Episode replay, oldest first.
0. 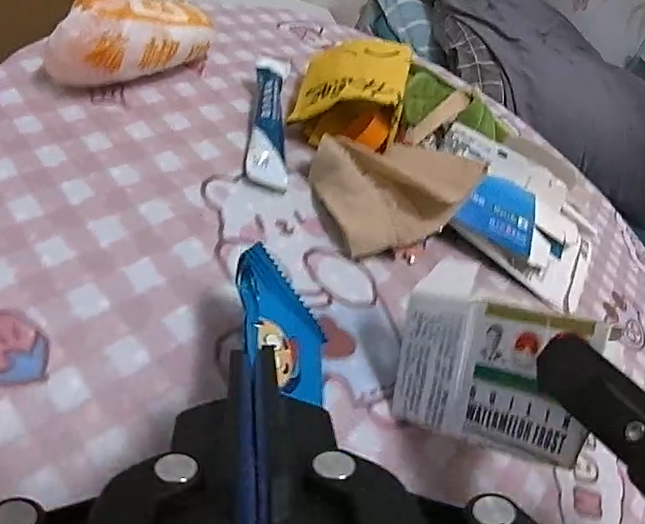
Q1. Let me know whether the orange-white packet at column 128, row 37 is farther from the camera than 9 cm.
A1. Yes.

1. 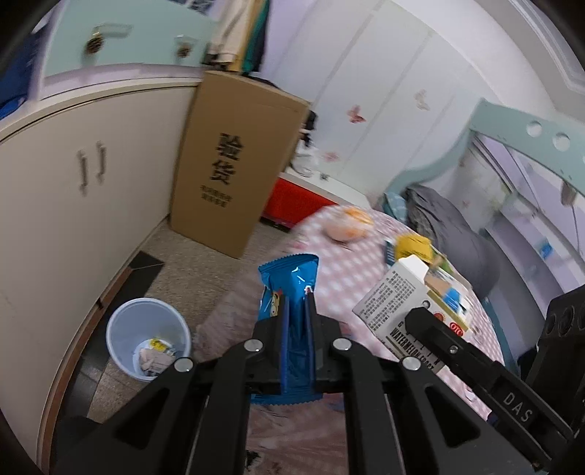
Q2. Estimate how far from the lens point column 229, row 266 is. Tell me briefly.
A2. 110.1 cm or so.

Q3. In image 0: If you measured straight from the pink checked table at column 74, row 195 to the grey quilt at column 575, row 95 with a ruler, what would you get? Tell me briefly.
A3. Roughly 120.2 cm.

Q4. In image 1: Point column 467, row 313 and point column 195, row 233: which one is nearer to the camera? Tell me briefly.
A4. point column 467, row 313

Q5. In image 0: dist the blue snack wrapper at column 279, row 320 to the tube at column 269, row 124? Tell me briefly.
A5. The distance is about 13.4 cm.

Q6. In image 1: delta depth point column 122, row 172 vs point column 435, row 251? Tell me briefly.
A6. Roughly 12.7 cm farther from the camera.

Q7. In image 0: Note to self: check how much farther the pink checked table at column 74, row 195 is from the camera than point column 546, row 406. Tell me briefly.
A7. Something like 4.3 cm.

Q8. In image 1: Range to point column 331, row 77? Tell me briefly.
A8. Roughly 113.7 cm from the viewpoint.

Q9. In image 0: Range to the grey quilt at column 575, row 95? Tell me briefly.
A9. It's roughly 108.2 cm from the lens.

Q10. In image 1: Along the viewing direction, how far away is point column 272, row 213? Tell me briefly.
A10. About 140.9 cm.

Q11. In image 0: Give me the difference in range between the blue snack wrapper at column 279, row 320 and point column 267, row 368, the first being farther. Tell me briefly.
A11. Something like 4.6 cm.

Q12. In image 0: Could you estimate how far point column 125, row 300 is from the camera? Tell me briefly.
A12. Point column 125, row 300 sits about 16.7 cm away.

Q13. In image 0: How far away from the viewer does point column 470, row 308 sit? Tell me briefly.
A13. The camera is 16.5 cm from point column 470, row 308.

